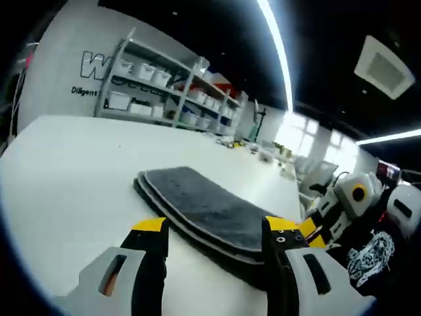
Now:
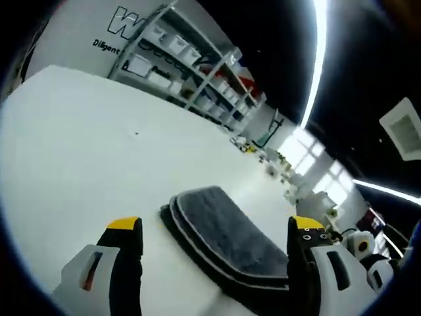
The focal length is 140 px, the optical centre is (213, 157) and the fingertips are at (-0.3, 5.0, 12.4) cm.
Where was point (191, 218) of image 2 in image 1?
[164, 192]
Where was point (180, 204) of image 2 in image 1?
[148, 179]
